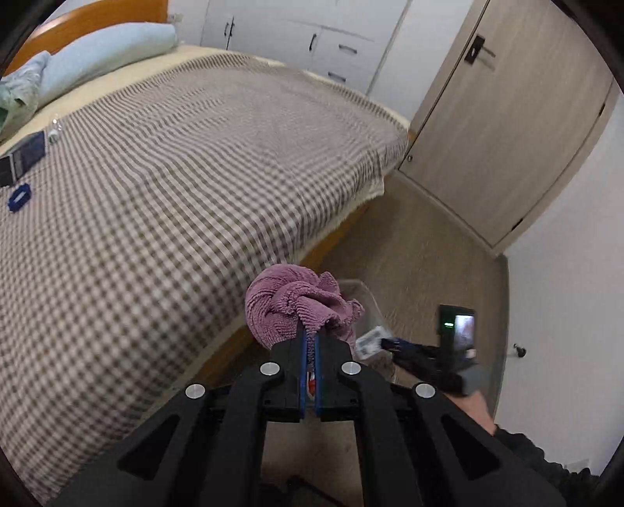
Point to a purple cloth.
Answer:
[296, 300]

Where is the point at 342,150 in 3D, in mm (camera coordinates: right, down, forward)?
(61, -205, 408)

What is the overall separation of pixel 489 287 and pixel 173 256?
1.464 metres

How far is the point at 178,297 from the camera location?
0.191 metres

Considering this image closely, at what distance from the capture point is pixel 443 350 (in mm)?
286

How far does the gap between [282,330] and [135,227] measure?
7.95 inches

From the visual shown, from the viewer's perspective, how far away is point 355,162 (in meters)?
0.402

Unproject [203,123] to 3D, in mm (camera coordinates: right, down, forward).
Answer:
(-195, -256, 359)

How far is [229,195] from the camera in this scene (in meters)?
0.268

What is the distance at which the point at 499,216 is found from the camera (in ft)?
3.630

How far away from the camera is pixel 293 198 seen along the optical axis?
0.985 ft

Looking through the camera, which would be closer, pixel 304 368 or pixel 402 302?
pixel 304 368

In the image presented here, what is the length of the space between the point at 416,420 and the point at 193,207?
270 millimetres

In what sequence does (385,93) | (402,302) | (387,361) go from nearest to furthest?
(387,361)
(402,302)
(385,93)

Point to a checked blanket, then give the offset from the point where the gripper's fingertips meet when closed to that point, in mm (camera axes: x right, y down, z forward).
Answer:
[176,187], offset (-162, -125, 121)

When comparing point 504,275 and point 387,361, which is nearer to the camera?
point 387,361

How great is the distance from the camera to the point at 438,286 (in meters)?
0.979

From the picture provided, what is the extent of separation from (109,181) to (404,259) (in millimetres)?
1055

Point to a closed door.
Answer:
(503, 129)

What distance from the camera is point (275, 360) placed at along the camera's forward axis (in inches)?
3.49
